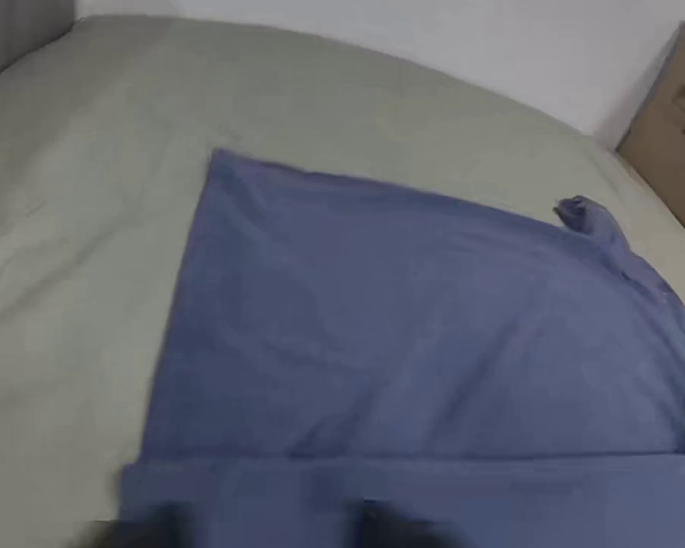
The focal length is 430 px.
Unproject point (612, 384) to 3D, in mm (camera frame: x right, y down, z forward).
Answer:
(247, 89, 336)

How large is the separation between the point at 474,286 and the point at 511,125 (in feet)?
1.99

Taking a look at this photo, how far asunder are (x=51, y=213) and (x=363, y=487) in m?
0.30

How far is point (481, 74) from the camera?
3.285 ft

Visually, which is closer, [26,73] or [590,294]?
[590,294]

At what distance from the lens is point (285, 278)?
0.984 ft

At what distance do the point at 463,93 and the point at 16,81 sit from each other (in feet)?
2.73

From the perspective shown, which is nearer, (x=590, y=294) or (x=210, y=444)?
(x=210, y=444)

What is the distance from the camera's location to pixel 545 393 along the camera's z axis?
300 millimetres

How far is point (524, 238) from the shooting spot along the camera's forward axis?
45.0 cm

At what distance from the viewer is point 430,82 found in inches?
33.57

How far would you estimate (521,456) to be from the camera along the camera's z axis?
0.25 meters

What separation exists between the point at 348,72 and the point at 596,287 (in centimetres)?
54.2

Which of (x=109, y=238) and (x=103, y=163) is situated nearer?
(x=109, y=238)

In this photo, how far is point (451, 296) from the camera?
34.1 cm

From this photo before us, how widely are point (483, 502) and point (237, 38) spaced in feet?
2.75

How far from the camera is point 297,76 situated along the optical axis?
2.098 ft

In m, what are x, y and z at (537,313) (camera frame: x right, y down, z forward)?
(0.176, 0.031, 0.365)

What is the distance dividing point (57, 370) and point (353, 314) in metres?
0.19

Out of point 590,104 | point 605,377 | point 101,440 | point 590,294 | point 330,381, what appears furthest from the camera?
point 590,104

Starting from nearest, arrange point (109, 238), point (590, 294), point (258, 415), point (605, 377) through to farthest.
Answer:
1. point (258, 415)
2. point (109, 238)
3. point (605, 377)
4. point (590, 294)

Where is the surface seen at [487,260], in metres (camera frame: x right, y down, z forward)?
(0.135, -0.014, 0.393)

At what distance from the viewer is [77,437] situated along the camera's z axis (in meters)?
0.18
